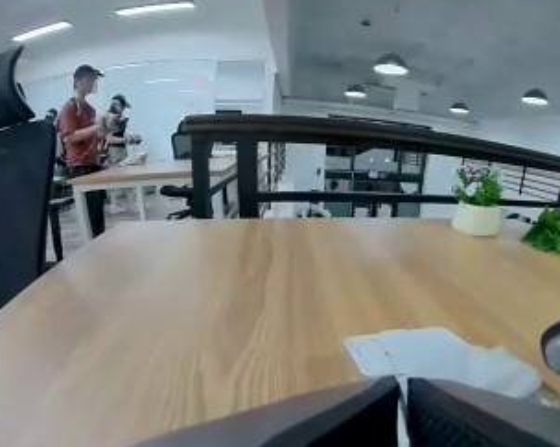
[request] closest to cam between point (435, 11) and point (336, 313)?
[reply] point (336, 313)
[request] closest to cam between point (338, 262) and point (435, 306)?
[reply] point (435, 306)
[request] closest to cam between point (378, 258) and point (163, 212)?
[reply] point (378, 258)
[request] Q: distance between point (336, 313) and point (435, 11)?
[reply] around 505.8 centimeters
